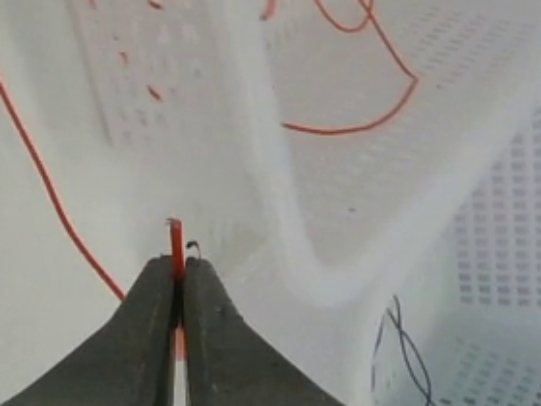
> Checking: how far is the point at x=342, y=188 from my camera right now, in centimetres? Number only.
29.5
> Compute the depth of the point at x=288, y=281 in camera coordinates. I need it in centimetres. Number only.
22.8
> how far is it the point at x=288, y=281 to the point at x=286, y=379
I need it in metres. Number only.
0.140
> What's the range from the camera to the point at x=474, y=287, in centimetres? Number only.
61.3
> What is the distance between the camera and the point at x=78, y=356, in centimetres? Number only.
9.4
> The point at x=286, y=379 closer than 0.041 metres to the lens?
no
